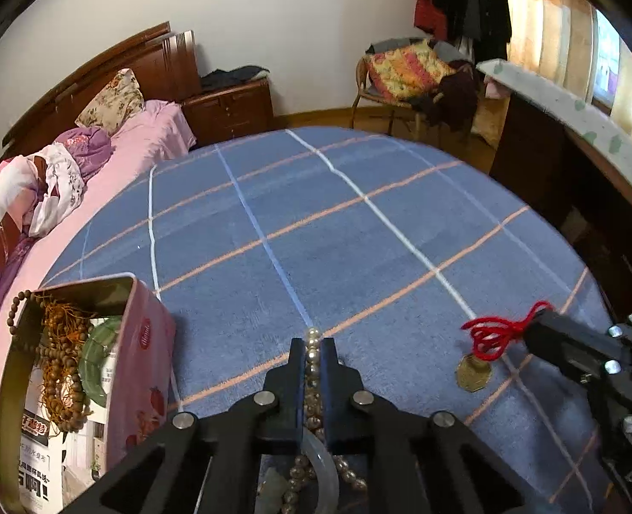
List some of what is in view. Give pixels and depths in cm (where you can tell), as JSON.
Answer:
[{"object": "dark desk", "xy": [563, 163]}, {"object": "green bangle", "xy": [96, 360]}, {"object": "open pink tin", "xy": [136, 368], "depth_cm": 10.2}, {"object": "gold coin pendant", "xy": [472, 371], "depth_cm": 12.1}, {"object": "pearl necklace", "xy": [312, 383]}, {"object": "pale jade bangle", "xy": [326, 475]}]

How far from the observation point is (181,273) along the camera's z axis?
0.18 m

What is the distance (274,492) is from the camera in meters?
0.09

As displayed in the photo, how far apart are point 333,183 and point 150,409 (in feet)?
0.73

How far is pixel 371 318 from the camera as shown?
0.15m

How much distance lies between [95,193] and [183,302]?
83.3cm

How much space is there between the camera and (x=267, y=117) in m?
1.45

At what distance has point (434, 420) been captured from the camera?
0.198 feet

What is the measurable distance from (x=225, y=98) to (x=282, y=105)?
0.61m

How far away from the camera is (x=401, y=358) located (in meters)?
0.13

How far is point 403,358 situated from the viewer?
0.13 m

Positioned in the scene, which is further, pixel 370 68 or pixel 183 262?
pixel 370 68

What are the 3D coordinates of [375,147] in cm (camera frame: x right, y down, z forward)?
(6.7, -12.5, 27.5)

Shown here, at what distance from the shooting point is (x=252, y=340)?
0.15m

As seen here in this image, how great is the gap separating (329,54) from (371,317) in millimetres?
2104

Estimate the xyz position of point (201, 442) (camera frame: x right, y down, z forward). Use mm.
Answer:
(-33, 52, 55)

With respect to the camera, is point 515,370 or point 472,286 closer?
point 515,370

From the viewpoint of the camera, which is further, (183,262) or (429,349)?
(183,262)
